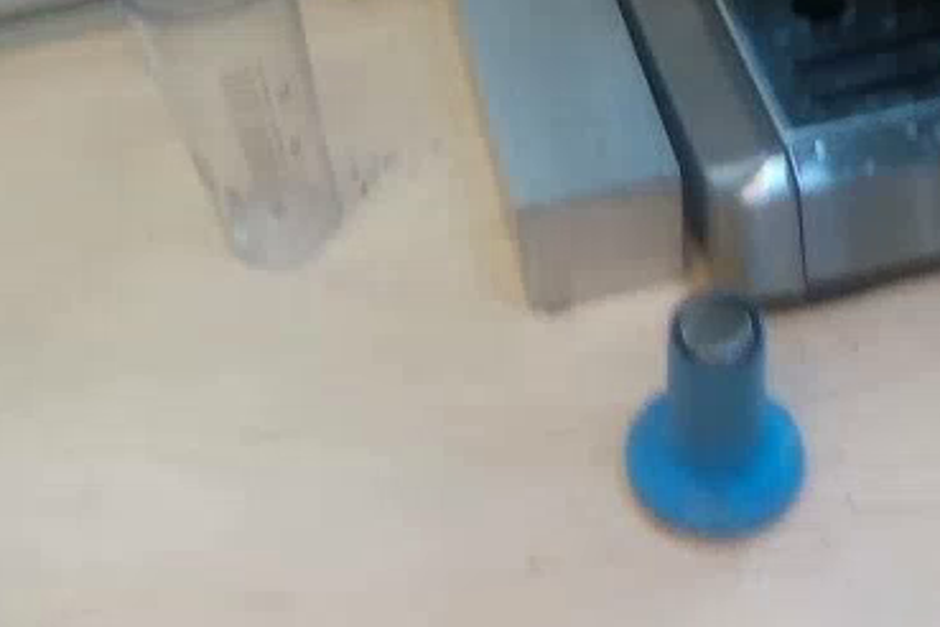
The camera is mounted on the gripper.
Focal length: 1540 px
Prompt: Tell me the width of the tamper in the real world. Reply in plain English.
Response: I'd put it at 4.3 cm.

Prompt: how far between the tamper at column 714, row 442 and the counter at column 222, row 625
Reply in plain English.
Response: Roughly 14.8 cm in a straight line.

